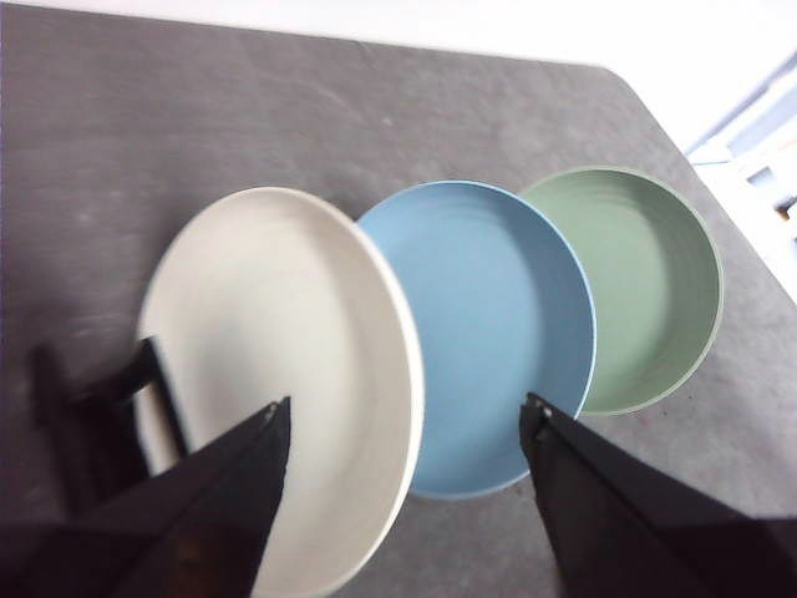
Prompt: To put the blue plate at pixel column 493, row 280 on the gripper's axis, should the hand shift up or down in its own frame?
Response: For pointing at the blue plate at pixel column 493, row 280, the required vertical shift in the gripper frame is down.

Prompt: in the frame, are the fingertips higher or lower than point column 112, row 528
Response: The fingertips are higher in the frame.

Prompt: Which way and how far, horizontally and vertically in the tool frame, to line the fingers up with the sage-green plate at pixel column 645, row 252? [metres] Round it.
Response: It's 0.19 metres to the right and 0.05 metres down.

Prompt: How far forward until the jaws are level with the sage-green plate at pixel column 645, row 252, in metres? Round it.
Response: About 0.33 metres, forward only.

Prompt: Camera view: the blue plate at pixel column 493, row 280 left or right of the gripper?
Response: Right.

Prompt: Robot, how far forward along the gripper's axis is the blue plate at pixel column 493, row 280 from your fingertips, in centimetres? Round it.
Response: Approx. 24 centimetres.

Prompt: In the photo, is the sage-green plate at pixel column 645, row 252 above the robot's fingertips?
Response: Yes.

